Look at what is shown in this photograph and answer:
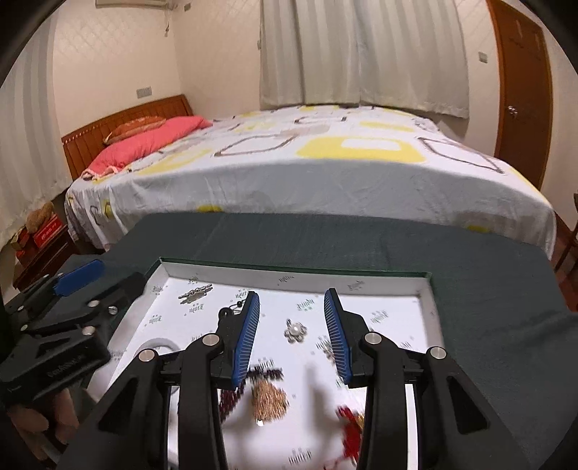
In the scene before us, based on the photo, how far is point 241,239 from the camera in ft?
1.196

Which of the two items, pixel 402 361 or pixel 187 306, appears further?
pixel 187 306

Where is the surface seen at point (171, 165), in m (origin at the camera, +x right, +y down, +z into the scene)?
(-0.366, -0.233, 0.572)

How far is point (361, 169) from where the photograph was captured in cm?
35.5

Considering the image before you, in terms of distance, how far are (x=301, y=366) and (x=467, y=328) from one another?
0.181m

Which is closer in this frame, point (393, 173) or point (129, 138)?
point (393, 173)

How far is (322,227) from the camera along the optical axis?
14.24 inches

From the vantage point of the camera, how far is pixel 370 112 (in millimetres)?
1096

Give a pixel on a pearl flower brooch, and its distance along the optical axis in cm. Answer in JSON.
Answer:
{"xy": [295, 331], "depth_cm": 19.9}

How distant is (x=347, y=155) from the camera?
1.242 ft

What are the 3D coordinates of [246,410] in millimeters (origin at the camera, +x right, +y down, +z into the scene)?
(-38, 139, 142)

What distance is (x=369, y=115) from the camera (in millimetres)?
988

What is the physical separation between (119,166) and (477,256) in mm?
1336

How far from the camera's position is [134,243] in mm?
396

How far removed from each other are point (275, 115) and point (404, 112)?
36.46 inches

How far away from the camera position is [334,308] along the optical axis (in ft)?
0.324

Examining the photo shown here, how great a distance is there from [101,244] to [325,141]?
1.074 metres

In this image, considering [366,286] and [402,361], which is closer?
[402,361]
